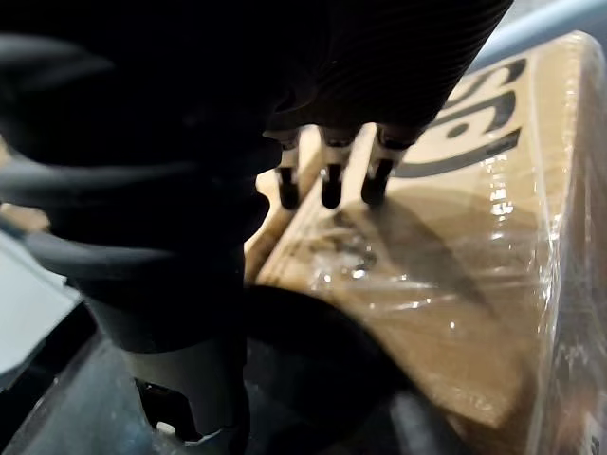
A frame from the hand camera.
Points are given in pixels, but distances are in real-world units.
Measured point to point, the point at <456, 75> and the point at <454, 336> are 3.8 inches apart.
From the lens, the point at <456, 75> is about 3.9 inches away.
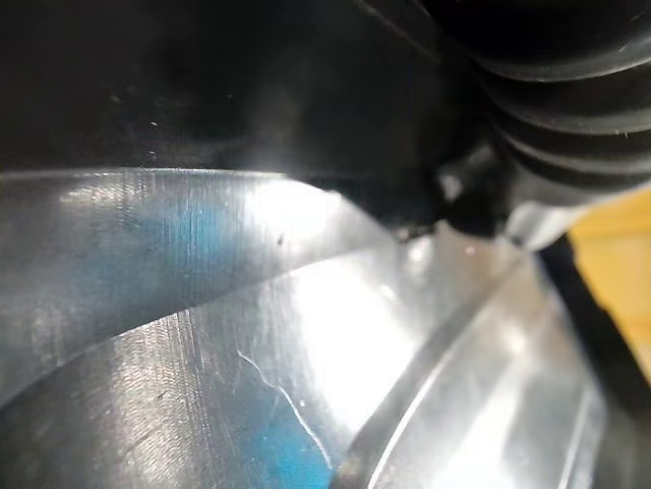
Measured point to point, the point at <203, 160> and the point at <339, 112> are 1.5 inches apart.
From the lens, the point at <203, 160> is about 2.9 inches away.
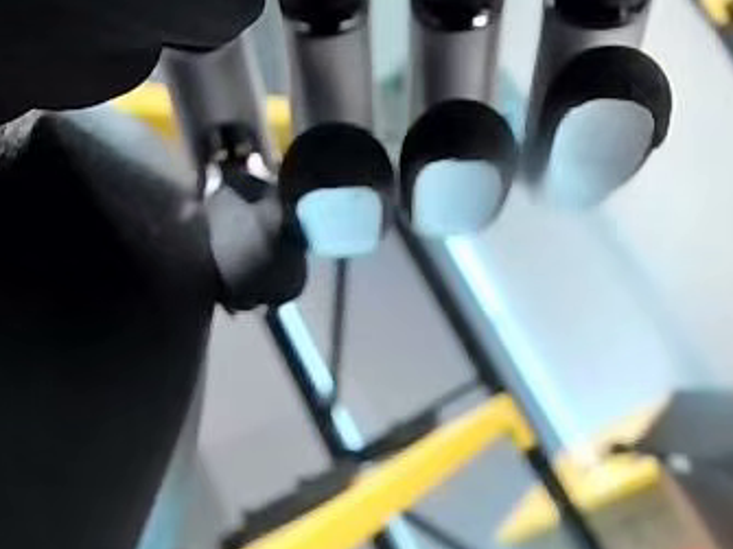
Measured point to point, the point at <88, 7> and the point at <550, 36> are 2.9 inches apart.
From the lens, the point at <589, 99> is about 4.0 inches away.
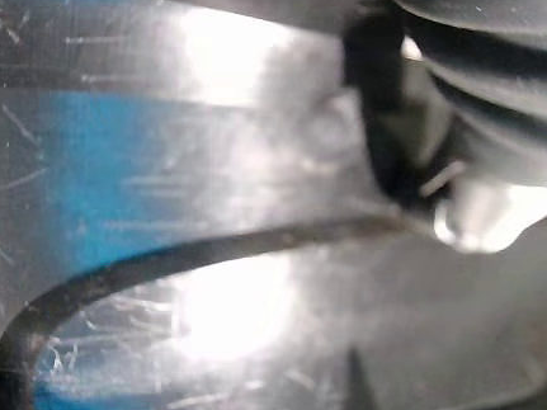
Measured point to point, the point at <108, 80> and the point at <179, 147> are 0.9 inches apart.
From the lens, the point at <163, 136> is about 3.7 inches away.
